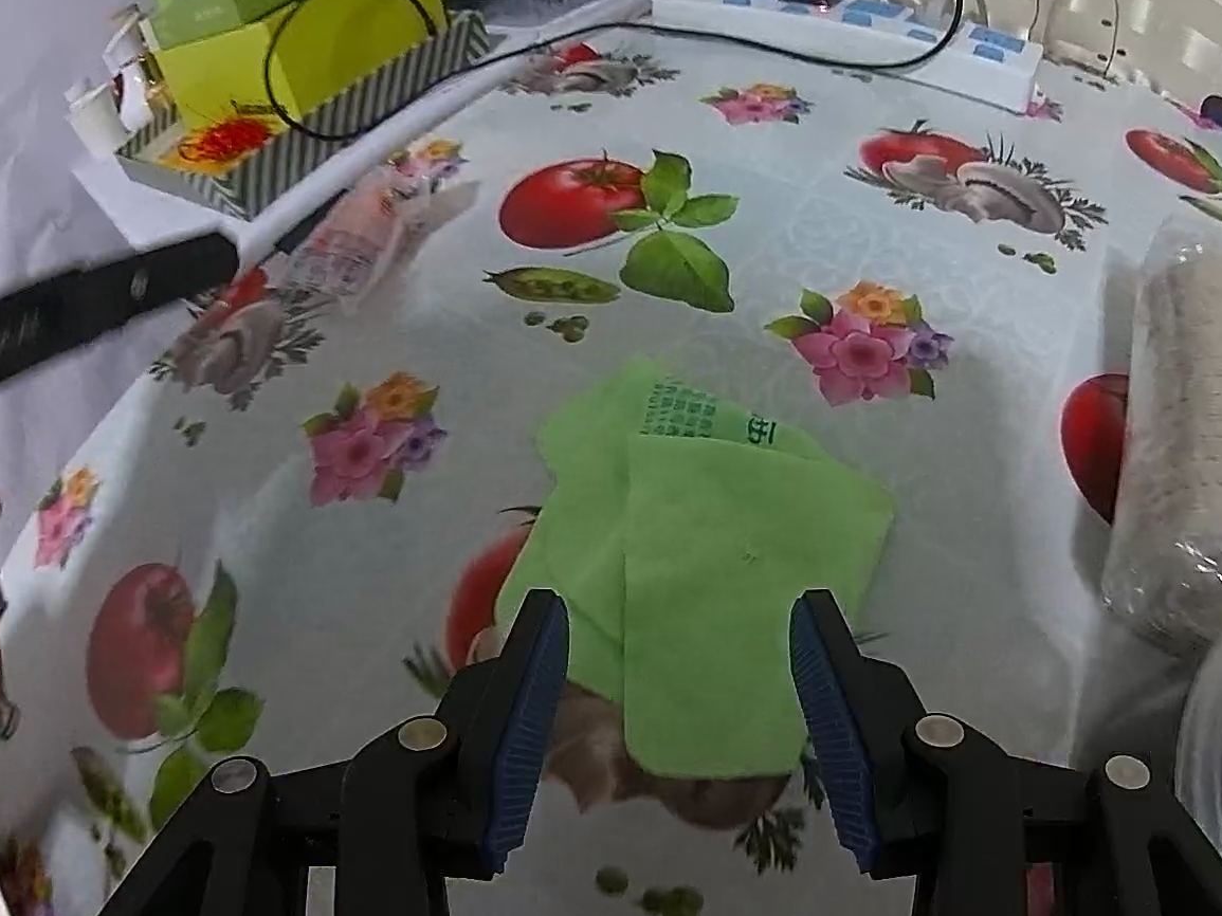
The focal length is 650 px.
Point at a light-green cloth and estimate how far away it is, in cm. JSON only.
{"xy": [691, 516], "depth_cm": 16.8}
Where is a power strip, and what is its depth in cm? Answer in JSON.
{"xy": [991, 67], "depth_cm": 29.0}
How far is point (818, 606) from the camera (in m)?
0.111
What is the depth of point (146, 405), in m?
0.229
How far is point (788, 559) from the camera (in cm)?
15.9
